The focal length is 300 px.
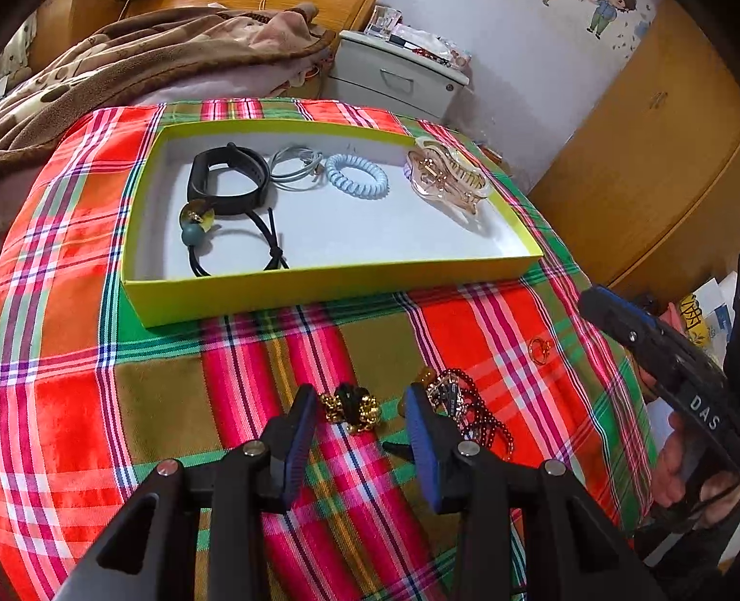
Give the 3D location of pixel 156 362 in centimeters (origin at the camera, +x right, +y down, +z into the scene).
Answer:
(-9.1, 2.5, 10.1)

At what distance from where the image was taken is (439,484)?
0.216 ft

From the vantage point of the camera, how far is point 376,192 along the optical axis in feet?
0.708

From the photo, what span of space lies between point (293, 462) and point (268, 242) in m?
0.115

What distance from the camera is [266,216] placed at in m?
0.168

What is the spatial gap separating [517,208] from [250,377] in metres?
0.347

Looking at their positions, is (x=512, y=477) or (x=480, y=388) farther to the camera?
(x=480, y=388)

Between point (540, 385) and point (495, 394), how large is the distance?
5.0cm

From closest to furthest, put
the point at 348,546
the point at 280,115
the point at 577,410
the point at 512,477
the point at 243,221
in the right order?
the point at 512,477 → the point at 348,546 → the point at 243,221 → the point at 577,410 → the point at 280,115

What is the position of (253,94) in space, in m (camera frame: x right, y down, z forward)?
(-0.233, -0.426, 0.465)

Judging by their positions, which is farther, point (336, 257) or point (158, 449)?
point (336, 257)

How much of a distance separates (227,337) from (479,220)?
0.240 metres

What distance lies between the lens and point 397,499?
0.355 feet

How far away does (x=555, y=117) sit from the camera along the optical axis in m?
0.967

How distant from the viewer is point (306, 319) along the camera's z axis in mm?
141

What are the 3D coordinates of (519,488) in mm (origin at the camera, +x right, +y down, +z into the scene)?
(42, 51, 62)

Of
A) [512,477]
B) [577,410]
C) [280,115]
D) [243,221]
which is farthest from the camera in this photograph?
[280,115]

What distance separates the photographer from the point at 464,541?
4.5 centimetres

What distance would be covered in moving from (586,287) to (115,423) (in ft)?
1.439

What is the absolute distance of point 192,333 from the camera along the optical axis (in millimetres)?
115

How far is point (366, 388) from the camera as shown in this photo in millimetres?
133

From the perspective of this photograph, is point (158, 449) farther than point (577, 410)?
No

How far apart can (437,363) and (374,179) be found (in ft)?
0.525
